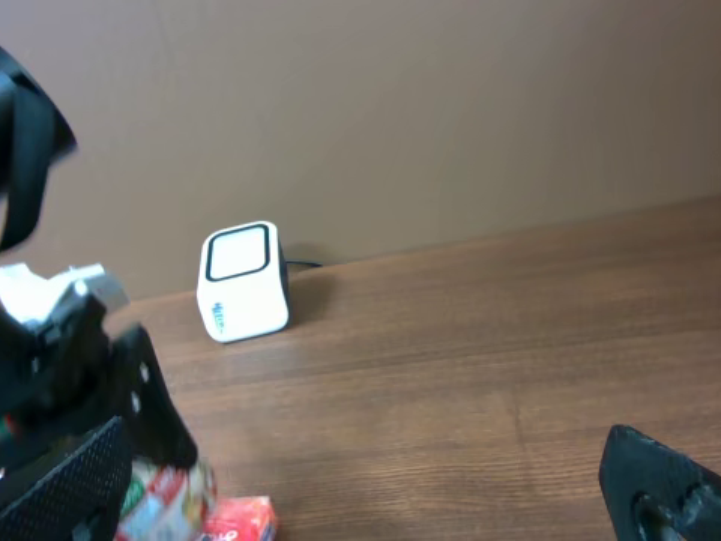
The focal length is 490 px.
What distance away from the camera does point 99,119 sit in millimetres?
578

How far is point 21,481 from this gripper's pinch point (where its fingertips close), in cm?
5.6

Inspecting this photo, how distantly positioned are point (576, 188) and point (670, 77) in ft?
0.498

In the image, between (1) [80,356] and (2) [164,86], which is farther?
(2) [164,86]

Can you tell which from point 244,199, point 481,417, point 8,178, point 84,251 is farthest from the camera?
point 84,251

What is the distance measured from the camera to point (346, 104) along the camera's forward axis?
55.9cm

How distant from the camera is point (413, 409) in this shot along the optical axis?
14.56 inches

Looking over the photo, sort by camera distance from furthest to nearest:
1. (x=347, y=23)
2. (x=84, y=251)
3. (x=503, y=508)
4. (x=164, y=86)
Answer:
1. (x=84, y=251)
2. (x=164, y=86)
3. (x=347, y=23)
4. (x=503, y=508)

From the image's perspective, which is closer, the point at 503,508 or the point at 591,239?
the point at 503,508

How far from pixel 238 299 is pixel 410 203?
0.244 metres

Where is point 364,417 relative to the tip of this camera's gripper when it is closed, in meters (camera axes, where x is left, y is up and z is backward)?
(-0.002, -0.078, -0.280)

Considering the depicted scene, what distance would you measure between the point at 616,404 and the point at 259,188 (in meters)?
0.454

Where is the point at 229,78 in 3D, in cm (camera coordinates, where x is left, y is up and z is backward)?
(14.9, 21.7, -55.2)

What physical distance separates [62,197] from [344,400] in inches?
18.78

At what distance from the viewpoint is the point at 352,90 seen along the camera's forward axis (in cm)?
55.2

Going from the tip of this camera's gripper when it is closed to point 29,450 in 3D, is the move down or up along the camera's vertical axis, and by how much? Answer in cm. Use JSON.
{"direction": "down", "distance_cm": 3.4}

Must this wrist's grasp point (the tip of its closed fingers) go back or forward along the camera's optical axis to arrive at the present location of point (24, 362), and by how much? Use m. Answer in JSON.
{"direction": "forward", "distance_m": 0.101}

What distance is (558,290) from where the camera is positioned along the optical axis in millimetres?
473

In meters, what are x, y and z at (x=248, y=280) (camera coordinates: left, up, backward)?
(0.115, -0.010, -0.506)

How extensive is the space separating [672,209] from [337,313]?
0.421m

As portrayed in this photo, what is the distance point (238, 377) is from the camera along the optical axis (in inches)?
18.10

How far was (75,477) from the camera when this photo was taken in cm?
7.8

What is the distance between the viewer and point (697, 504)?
6.8cm

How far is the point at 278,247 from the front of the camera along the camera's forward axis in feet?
1.772

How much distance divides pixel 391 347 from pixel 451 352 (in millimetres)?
56

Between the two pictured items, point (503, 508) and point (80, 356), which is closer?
point (80, 356)

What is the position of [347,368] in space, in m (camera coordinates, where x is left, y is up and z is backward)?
(0.011, -0.087, -0.434)
